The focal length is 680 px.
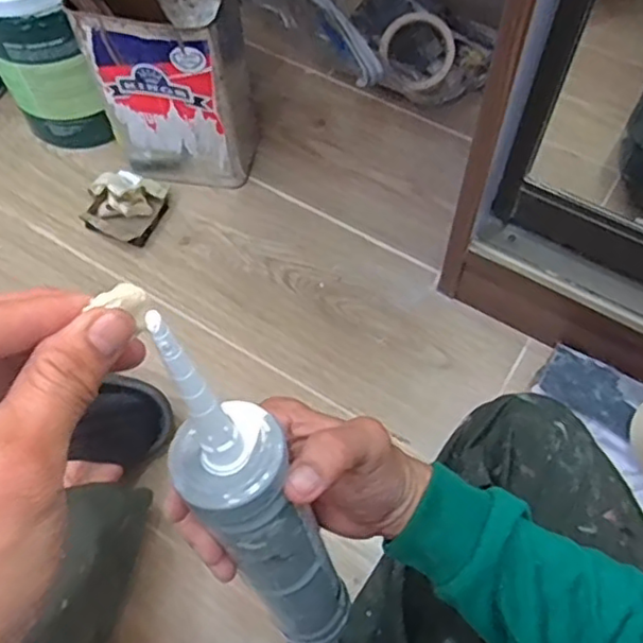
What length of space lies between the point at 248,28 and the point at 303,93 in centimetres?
14.6

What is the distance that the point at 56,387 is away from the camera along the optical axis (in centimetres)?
20.2

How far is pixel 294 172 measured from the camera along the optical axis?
2.838ft

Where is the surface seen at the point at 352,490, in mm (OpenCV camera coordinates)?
(16, 87, 350)

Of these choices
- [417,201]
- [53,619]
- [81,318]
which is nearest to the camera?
[81,318]

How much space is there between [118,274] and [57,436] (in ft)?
2.043

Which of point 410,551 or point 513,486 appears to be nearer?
point 410,551

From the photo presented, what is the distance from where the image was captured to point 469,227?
2.166ft

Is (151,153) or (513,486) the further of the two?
(151,153)

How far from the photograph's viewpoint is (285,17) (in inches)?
36.13

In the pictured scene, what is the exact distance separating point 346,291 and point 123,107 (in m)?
0.321

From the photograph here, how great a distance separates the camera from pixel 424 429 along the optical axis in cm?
70.6

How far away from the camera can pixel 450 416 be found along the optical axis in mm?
715

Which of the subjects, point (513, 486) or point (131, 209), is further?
point (131, 209)

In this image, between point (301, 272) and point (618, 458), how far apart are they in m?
0.388

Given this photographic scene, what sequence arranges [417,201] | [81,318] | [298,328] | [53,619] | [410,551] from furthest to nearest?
[417,201] > [298,328] > [53,619] > [410,551] > [81,318]

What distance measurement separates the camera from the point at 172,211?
32.59 inches

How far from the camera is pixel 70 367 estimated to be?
0.683 ft

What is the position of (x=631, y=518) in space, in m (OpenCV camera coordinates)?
(0.248, 0.157, 0.541)

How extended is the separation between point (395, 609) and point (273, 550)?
0.857 ft

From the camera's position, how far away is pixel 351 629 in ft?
1.943

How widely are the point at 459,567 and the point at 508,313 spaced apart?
41.0 cm

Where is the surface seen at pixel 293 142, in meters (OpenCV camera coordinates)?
(-0.037, -0.234, 0.886)
